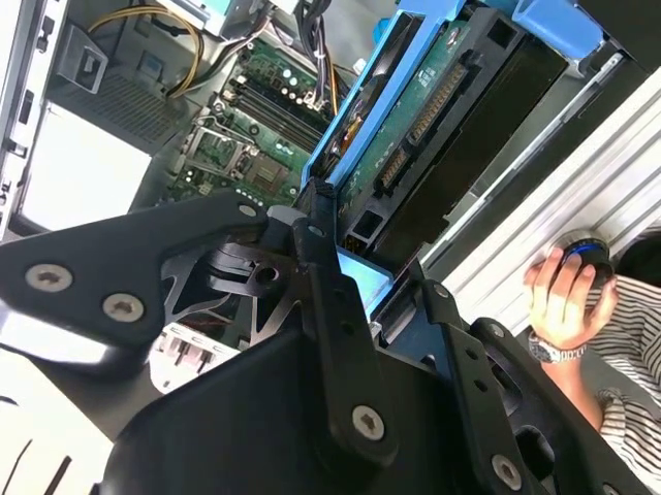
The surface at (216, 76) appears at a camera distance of 0.420 metres.
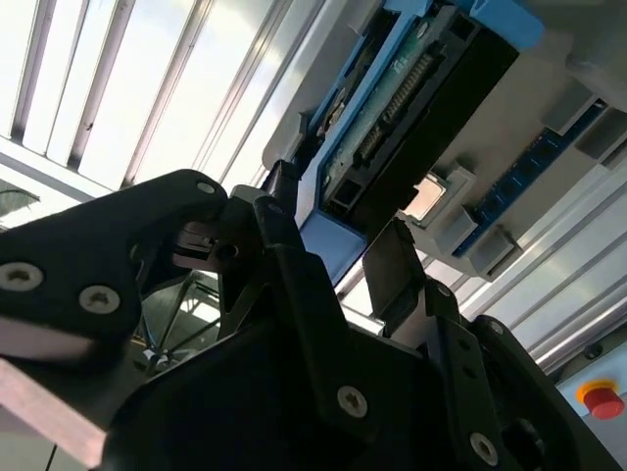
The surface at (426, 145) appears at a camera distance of 0.117 metres.
